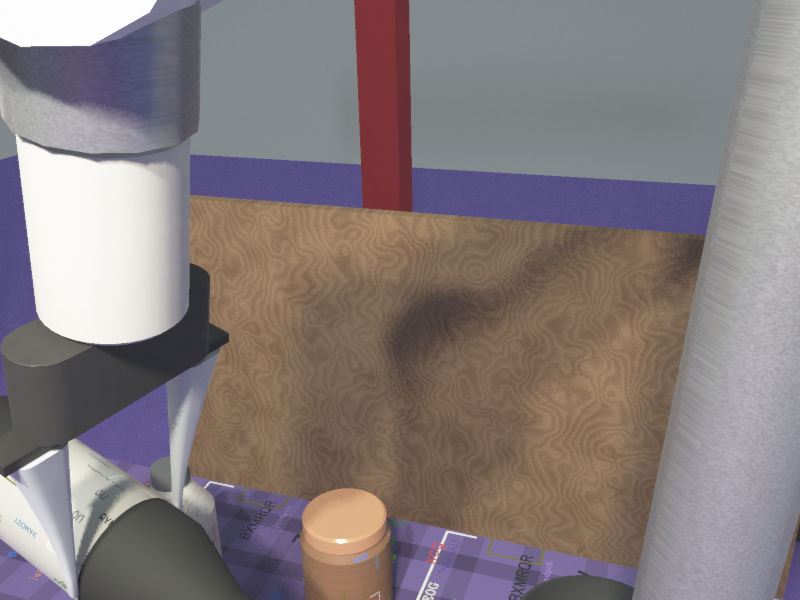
Query: From where this photo was taken, how far away is the jar at pixel (346, 547)? (in cm)
Result: It's about 58.4 centimetres away.
Query: Relative to the camera, is point (322, 565) nearer than point (383, 56)? Yes or no?
Result: Yes.
Query: From the camera's viewpoint, is point (597, 216) closer in than point (168, 461)? Yes or no?
Result: No.
Query: What's the extra depth of point (218, 541) beyond point (158, 116)? (in cm)
Result: Roughly 39.6 centimetres farther from the camera.
Query: what is distance of point (40, 6) to the camera
(in cm)
Result: 20.0 centimetres from the camera.
Query: Work out how far point (158, 116) is from point (597, 216). (in cm)
Result: Estimated: 406.4 centimetres.
